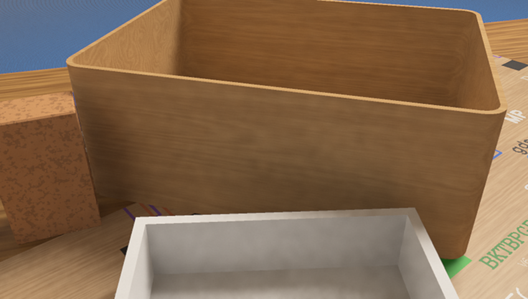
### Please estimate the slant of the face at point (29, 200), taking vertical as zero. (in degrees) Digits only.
0

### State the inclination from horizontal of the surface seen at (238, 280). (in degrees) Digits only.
0

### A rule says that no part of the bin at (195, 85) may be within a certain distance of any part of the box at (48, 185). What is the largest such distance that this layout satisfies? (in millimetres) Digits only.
4

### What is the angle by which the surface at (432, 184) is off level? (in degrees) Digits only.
90

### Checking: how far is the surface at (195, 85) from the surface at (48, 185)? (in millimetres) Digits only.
91

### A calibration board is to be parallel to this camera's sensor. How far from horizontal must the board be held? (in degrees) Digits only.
58

